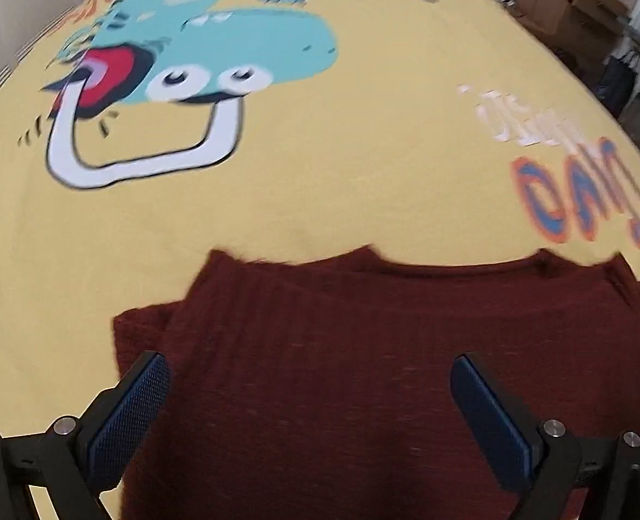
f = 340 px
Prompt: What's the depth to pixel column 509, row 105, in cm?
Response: About 37.8 centimeters.

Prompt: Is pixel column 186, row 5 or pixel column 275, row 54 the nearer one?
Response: Pixel column 275, row 54.

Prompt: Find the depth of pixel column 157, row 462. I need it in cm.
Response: About 13.1 centimeters.

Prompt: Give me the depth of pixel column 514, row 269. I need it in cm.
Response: About 23.8 centimeters.

